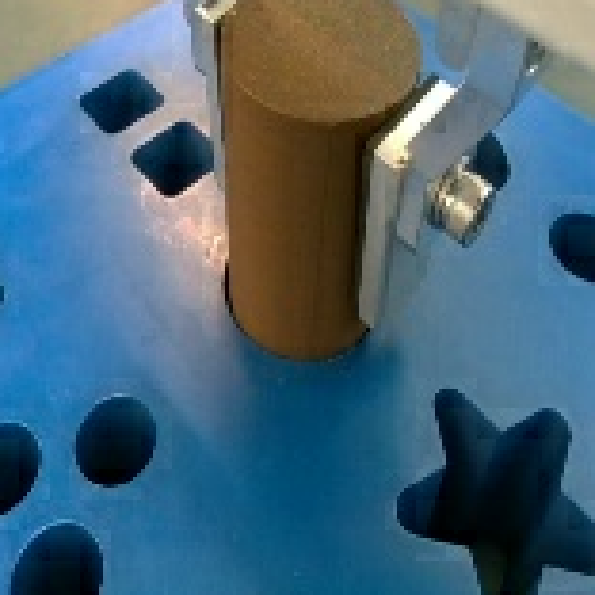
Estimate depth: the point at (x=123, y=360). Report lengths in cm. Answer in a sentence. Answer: The range from the camera to the point at (x=123, y=360) is 14.7 cm.
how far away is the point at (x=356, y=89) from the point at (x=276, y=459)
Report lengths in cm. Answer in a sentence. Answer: The point at (x=276, y=459) and the point at (x=356, y=89) sit about 6.2 cm from each other.
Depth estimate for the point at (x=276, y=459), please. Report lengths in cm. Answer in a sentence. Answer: The point at (x=276, y=459) lies at roughly 13.3 cm from the camera.
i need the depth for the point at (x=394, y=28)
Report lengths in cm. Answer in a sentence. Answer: The range from the camera to the point at (x=394, y=28) is 12.3 cm.
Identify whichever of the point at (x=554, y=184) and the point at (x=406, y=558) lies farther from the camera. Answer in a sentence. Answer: Of the pair the point at (x=554, y=184) and the point at (x=406, y=558), the one farther out is the point at (x=554, y=184).
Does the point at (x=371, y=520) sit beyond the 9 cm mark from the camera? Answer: Yes.
